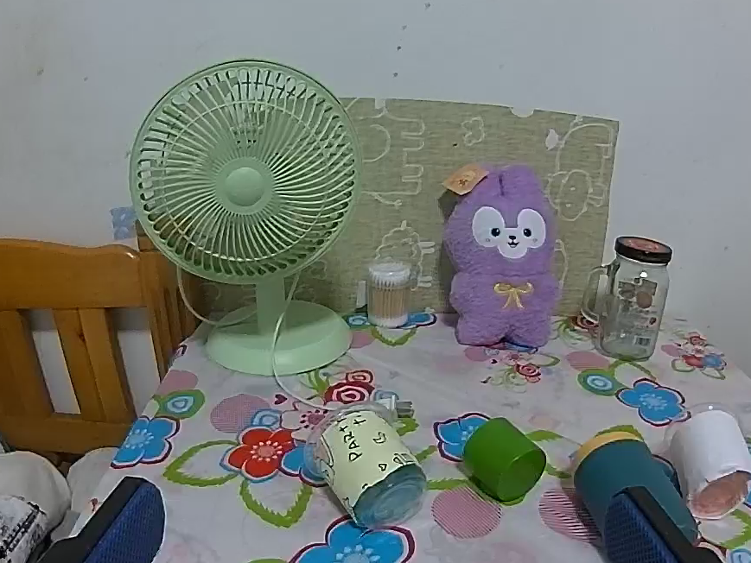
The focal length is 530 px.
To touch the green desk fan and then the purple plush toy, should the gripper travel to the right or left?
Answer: Right.
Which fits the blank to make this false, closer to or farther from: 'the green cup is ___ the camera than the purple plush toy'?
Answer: Farther from.
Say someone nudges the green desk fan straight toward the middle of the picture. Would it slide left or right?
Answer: Right.
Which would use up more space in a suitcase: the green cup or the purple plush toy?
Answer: The purple plush toy.
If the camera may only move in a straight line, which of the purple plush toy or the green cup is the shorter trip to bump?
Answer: The green cup.
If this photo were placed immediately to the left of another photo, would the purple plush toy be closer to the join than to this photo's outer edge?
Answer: Yes.
